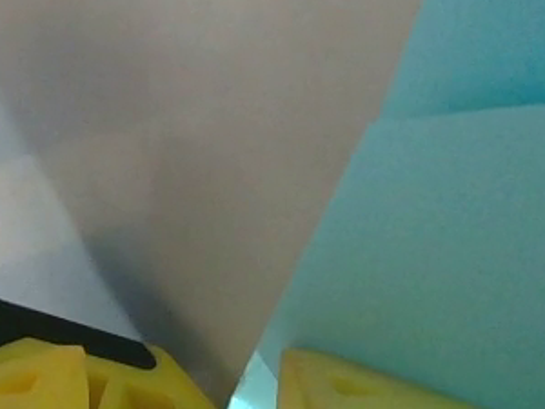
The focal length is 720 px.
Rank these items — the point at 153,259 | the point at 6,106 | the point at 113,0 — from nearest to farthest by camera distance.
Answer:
the point at 113,0 < the point at 153,259 < the point at 6,106

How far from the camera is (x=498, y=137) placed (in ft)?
0.259

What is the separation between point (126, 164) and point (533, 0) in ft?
0.315

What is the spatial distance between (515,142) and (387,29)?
0.022 metres

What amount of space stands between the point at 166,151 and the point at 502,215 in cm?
7.4

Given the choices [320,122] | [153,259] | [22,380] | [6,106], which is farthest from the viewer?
[6,106]

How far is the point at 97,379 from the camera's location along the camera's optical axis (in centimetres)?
13.4

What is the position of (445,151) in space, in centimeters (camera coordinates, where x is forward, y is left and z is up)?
(8.4, -1.9, 0.6)

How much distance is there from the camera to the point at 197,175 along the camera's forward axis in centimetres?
13.2

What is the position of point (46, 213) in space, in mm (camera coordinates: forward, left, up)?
(192, 62, -3)

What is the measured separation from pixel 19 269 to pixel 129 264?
78mm

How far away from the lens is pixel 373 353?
8.8cm

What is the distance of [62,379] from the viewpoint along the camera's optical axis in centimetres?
8.1

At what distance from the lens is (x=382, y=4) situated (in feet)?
0.293

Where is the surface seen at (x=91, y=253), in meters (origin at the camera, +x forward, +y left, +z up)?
(0.178, 0.046, -0.012)

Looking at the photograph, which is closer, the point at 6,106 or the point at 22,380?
the point at 22,380

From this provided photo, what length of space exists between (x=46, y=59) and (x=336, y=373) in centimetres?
11.2

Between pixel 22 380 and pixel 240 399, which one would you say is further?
pixel 240 399

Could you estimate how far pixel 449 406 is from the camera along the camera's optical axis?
0.080m

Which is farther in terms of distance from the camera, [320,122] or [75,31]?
[75,31]

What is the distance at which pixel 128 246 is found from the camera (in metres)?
0.162

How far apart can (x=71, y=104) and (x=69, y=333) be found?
5.4 centimetres

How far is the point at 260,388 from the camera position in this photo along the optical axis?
0.104 m
